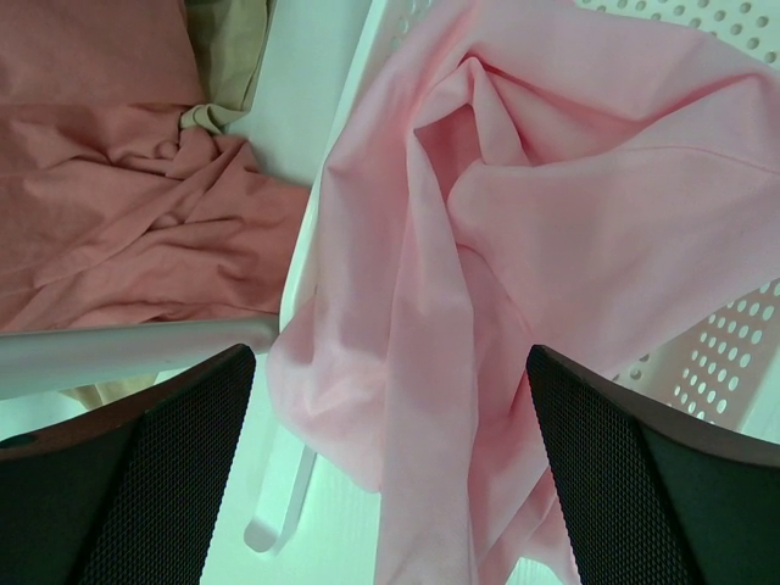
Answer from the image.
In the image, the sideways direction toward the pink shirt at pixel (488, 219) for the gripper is right.
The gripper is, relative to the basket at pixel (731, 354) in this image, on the left.
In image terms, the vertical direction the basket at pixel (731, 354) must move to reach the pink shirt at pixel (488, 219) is up.
